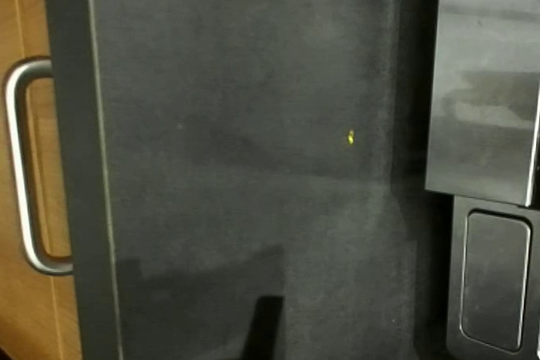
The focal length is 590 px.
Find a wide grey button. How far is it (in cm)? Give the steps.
Location: (496, 232)
Edges: (488, 343), (500, 216)
Size in pixels = √((500 − 488)² + (343 − 216)²) = 128 px
Real size ≈ 6.5 cm
Distance from the camera = focal length × real size / size in pixels = 590 × 6.5 / 128 = 30.0 cm
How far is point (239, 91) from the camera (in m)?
0.23
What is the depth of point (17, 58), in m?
0.34
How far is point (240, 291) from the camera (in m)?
0.24
